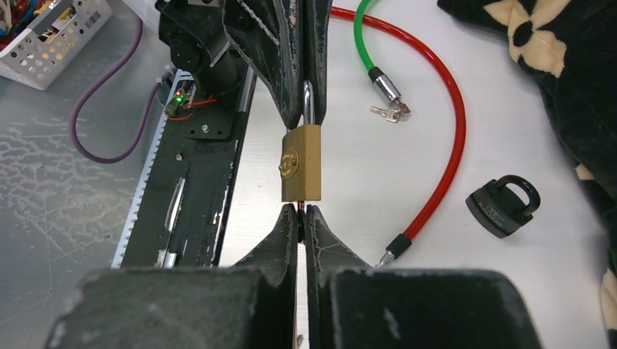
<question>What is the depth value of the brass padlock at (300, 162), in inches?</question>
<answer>5.1 inches from the camera.</answer>
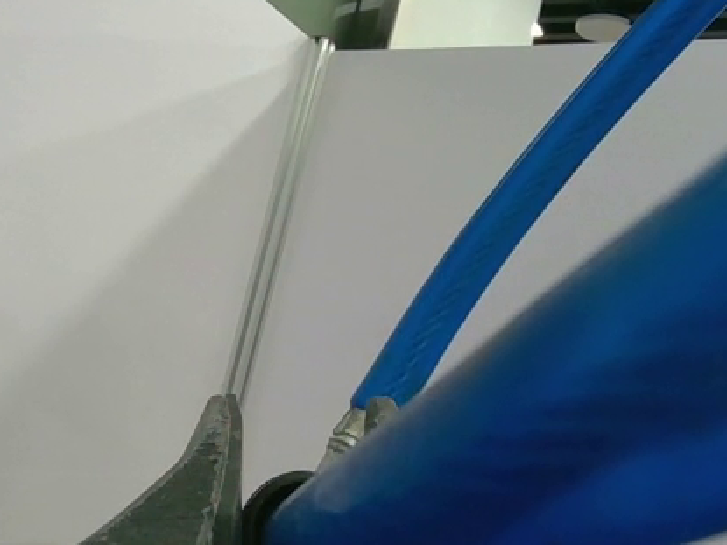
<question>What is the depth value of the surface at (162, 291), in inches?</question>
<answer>39.7 inches from the camera.</answer>
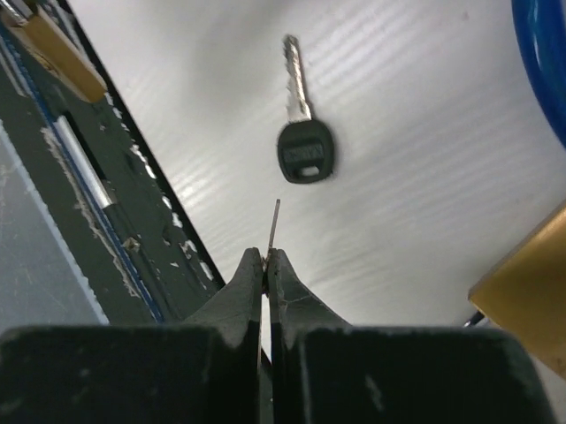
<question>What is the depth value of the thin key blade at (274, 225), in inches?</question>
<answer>7.5 inches from the camera.</answer>
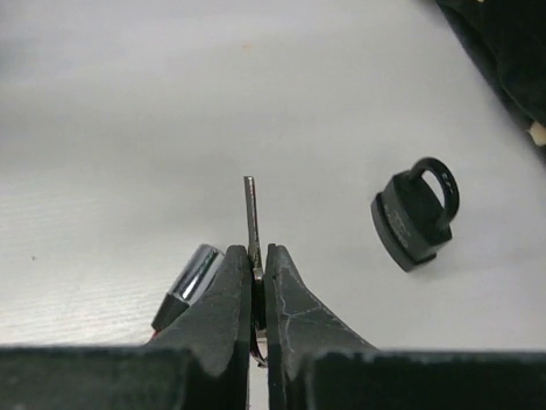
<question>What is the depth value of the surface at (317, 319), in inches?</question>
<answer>3.6 inches from the camera.</answer>
